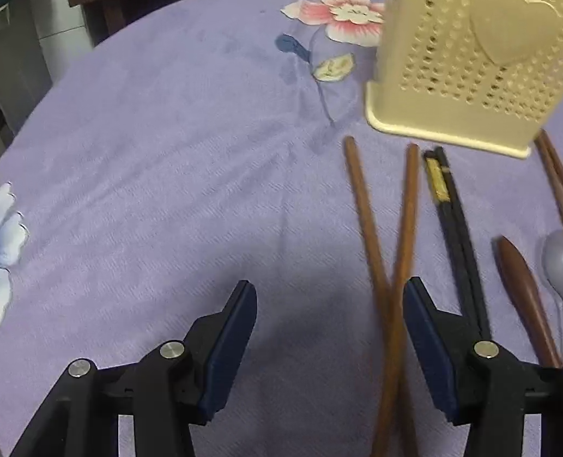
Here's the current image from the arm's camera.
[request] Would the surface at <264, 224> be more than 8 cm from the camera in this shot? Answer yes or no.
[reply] Yes
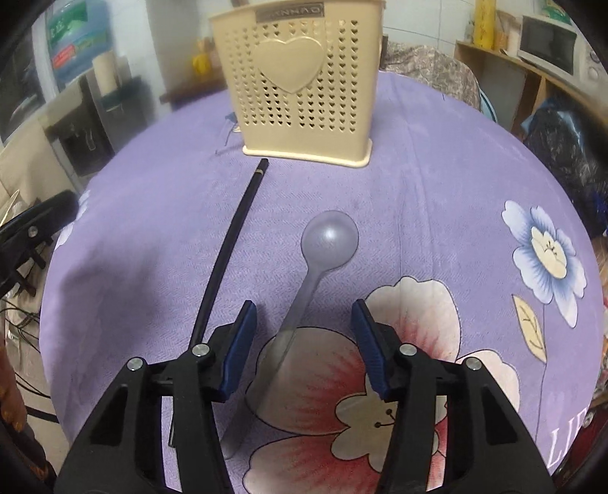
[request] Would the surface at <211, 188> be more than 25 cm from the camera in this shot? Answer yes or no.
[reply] No
